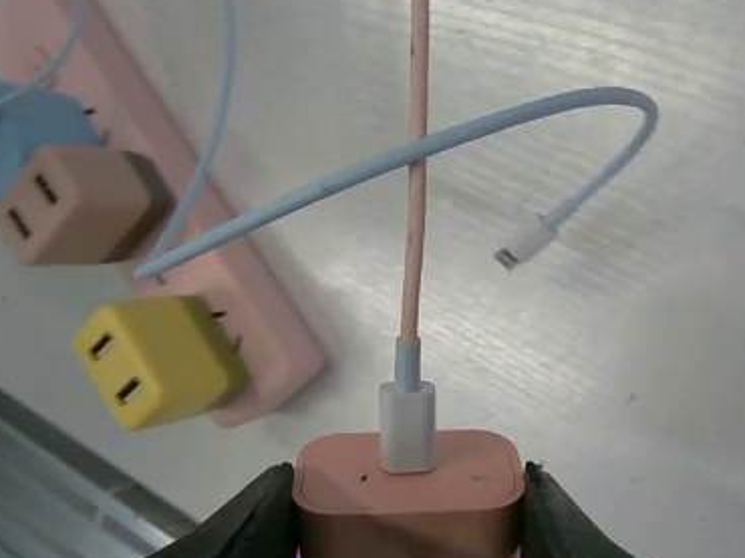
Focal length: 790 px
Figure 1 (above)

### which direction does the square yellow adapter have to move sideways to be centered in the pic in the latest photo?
right

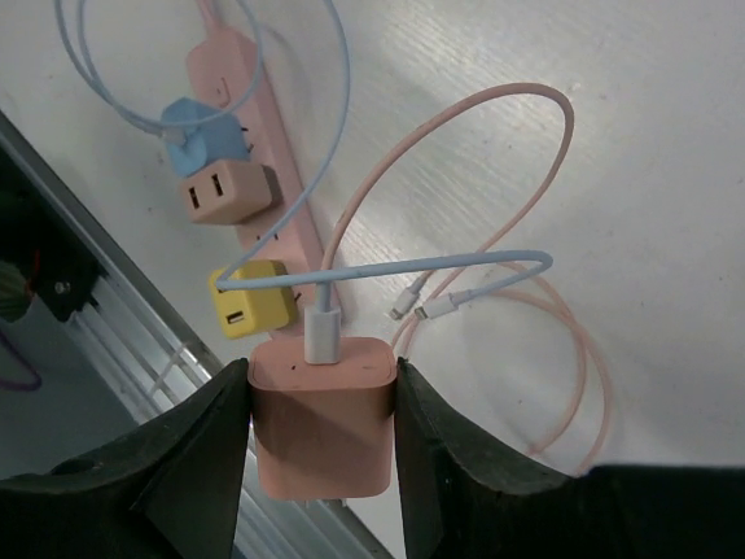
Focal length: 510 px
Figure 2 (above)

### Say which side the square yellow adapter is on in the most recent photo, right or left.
left

